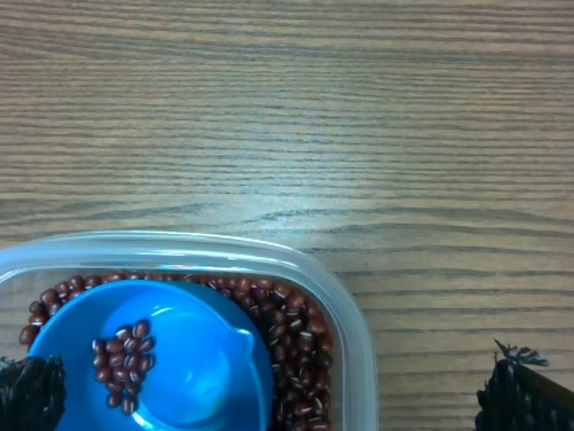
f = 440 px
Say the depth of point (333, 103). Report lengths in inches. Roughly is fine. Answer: 9 inches
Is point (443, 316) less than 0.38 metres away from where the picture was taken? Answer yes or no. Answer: yes
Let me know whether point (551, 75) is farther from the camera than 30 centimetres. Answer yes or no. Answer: no
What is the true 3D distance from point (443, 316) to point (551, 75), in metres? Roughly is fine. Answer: 0.14 metres
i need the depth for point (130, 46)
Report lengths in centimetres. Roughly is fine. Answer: 23 centimetres
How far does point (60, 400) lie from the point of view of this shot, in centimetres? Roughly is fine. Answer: 9 centimetres
